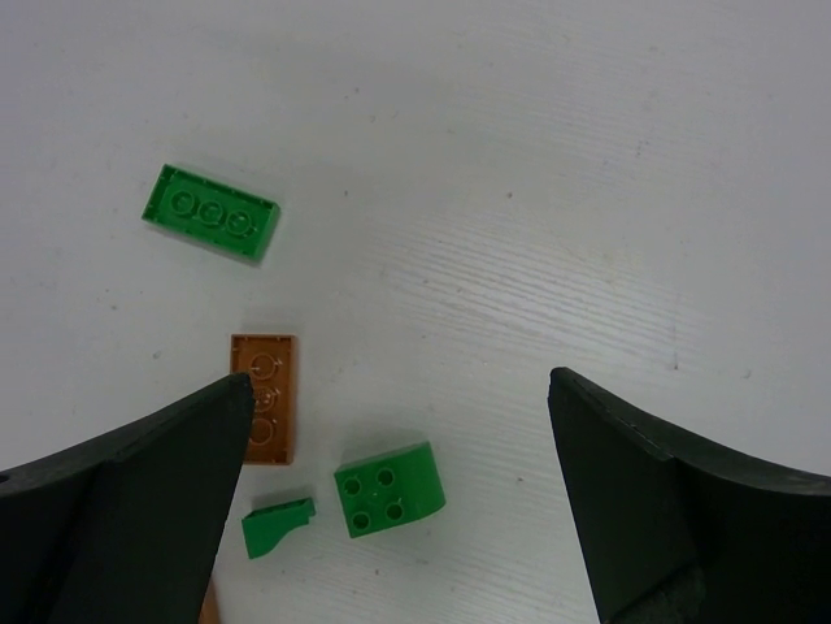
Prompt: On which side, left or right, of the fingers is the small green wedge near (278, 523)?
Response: left

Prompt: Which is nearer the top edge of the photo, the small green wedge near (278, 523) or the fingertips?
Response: the fingertips

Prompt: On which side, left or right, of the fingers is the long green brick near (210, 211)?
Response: left

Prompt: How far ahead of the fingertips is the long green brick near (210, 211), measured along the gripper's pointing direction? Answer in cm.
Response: 13.3

